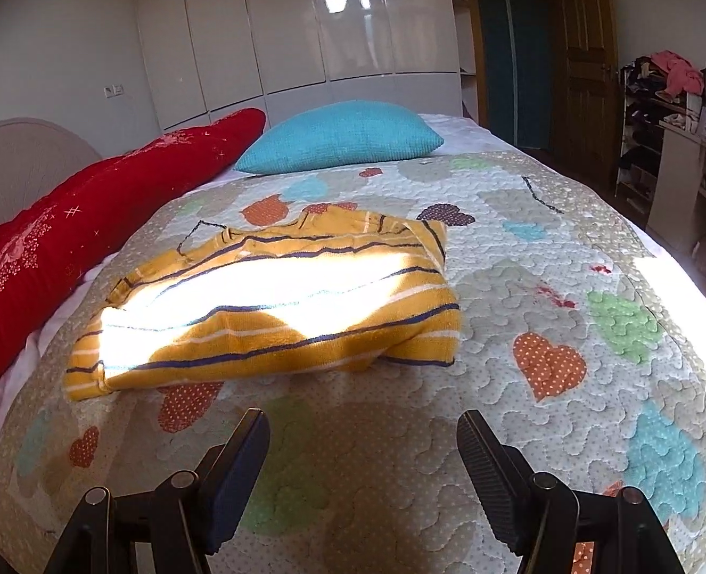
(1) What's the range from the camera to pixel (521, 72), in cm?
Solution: 231.3 cm
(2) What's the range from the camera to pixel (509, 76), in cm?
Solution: 235.7 cm
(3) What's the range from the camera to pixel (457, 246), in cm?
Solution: 34.5 cm
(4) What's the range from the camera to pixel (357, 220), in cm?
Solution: 37.8 cm
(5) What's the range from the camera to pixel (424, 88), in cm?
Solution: 182.0 cm
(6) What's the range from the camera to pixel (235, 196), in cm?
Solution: 60.6 cm
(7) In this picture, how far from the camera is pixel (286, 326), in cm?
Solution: 22.7 cm
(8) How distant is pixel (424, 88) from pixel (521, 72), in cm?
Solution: 143.9 cm
